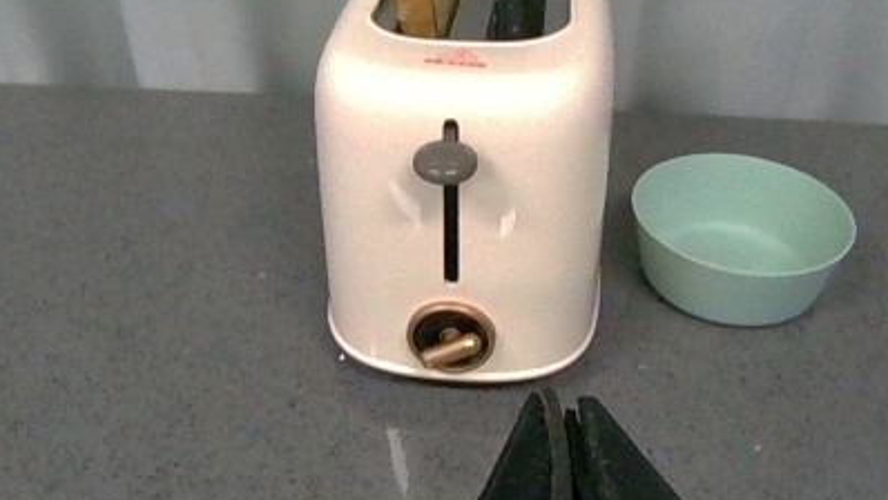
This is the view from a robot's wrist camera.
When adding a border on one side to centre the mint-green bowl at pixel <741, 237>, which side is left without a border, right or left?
left
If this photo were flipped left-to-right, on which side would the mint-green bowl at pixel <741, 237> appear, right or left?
left
